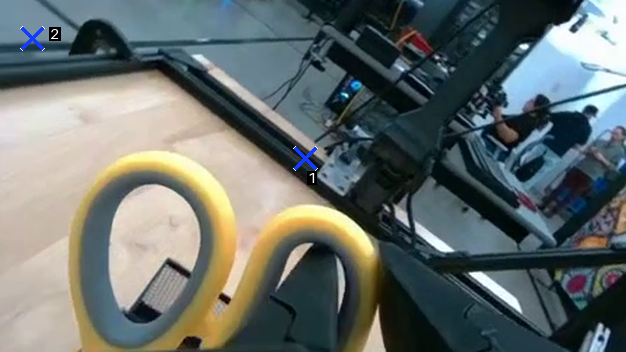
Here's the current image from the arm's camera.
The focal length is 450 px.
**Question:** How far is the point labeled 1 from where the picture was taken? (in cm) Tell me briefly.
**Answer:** Looks like 69.4 cm.

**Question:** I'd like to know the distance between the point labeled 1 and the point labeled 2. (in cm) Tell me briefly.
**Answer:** About 213.2 cm apart.

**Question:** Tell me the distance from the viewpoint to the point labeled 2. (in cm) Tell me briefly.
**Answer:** Roughly 220.8 cm from the viewpoint.

